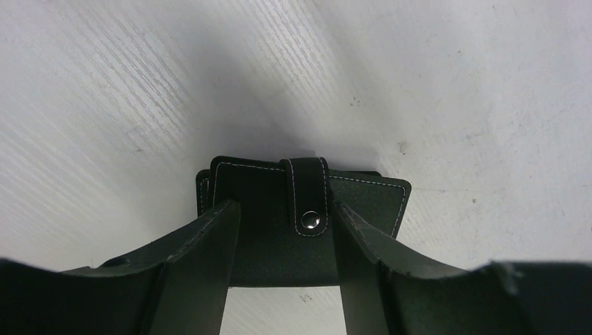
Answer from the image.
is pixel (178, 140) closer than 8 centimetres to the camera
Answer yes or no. No
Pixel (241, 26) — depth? 13.3 centimetres
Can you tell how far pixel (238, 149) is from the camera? 15.7 centimetres
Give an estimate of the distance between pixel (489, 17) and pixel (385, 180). 9.8 centimetres
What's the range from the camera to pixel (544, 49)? 16.4 centimetres
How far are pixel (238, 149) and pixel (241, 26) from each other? 5.8 centimetres
